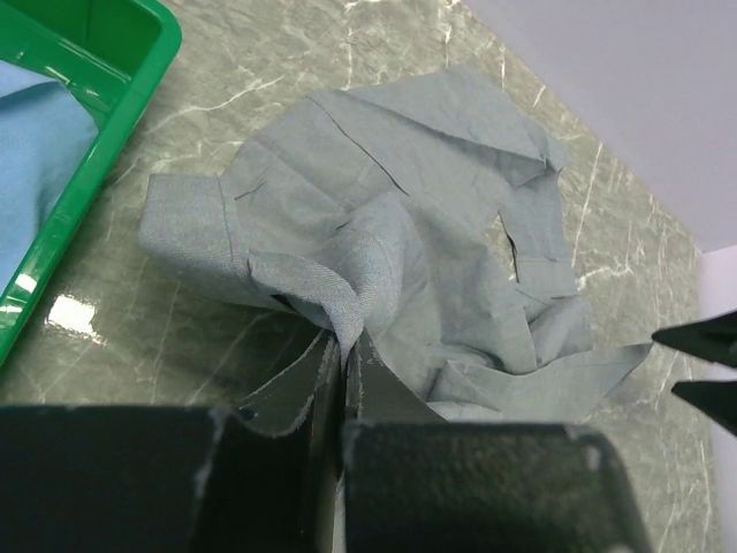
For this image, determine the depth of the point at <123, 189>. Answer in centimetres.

28.4 cm

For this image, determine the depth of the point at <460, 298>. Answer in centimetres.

38.2 cm

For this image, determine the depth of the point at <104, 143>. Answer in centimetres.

22.5 cm

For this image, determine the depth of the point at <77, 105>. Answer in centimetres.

24.8 cm

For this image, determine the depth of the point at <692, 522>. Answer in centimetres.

60.8 cm

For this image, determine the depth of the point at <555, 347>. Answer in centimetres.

42.4 cm

